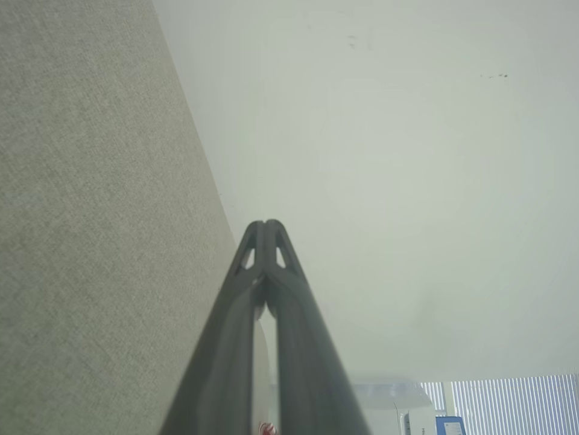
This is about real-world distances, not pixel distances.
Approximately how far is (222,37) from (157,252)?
1.377 ft

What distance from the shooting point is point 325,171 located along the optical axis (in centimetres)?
65.7

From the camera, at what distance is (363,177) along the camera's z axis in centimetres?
66.5

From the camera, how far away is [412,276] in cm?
83.4

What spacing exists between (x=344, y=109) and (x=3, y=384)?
0.584m

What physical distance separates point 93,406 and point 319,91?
549 millimetres

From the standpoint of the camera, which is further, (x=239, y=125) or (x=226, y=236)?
(x=239, y=125)

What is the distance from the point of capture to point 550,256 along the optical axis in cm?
75.0

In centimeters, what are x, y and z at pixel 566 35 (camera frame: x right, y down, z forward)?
(45.7, -29.9, 47.3)

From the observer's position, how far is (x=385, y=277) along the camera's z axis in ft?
2.769

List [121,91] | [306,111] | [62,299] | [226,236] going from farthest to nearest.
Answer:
[306,111], [226,236], [121,91], [62,299]

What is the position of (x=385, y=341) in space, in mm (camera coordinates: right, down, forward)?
(315, 405, 1006)

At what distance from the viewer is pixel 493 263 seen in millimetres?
792

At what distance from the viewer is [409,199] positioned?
69.2 centimetres

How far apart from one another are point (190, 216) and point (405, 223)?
22.02 inches

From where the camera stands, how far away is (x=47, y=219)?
153 millimetres

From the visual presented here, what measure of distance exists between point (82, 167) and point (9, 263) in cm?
7.4

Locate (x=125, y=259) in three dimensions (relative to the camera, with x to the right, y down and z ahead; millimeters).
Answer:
(-120, 30, 212)

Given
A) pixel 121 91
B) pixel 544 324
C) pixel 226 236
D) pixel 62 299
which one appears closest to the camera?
pixel 62 299

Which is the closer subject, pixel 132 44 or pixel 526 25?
pixel 132 44

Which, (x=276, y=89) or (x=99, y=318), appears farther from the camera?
(x=276, y=89)

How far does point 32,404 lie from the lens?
0.450 feet

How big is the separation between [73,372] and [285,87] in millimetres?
524
